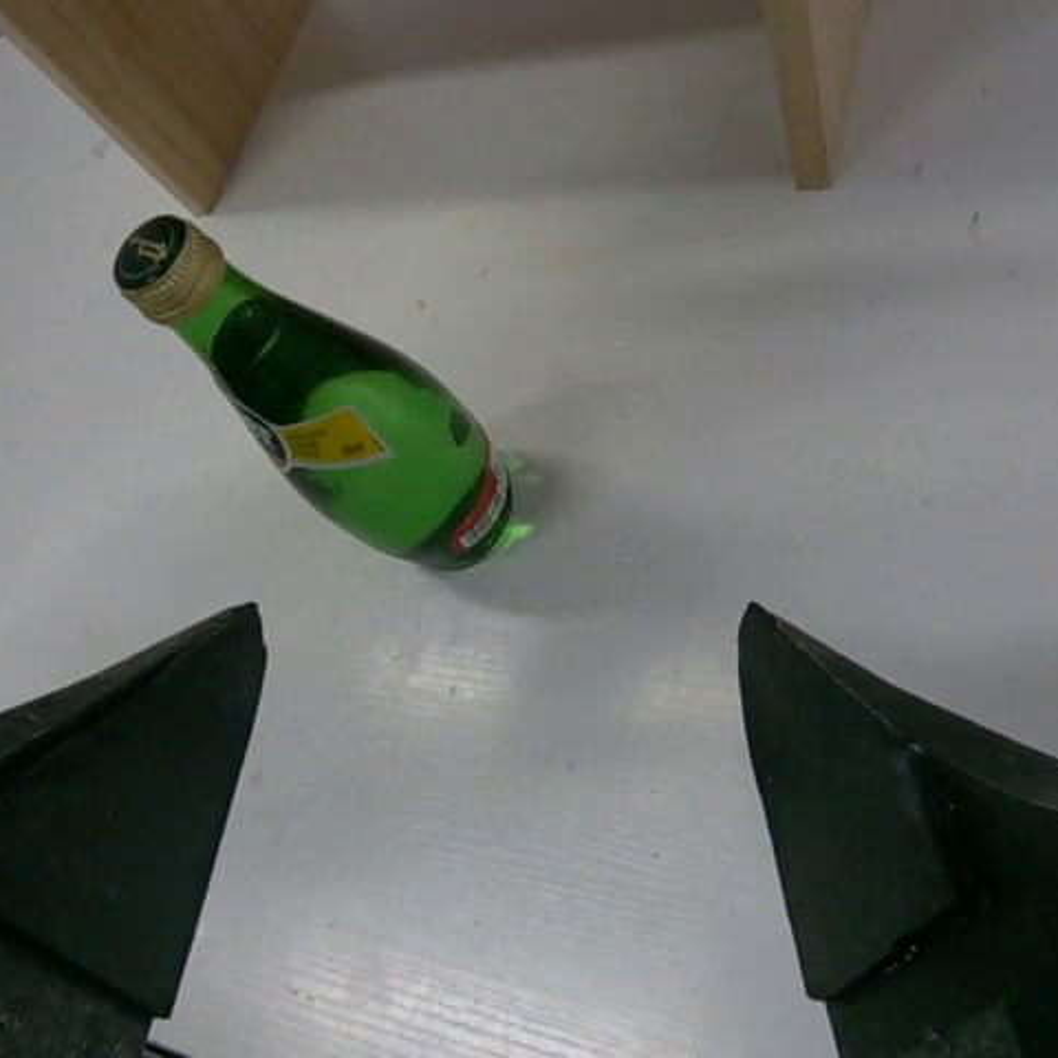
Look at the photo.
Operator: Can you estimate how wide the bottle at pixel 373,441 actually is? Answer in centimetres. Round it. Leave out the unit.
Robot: 5
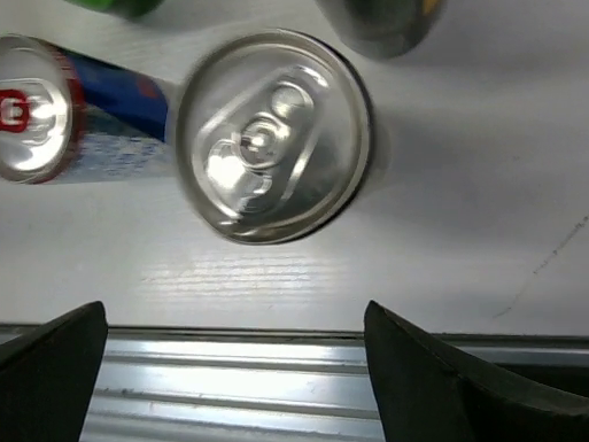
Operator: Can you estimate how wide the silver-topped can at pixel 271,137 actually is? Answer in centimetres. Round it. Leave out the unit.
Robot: 5
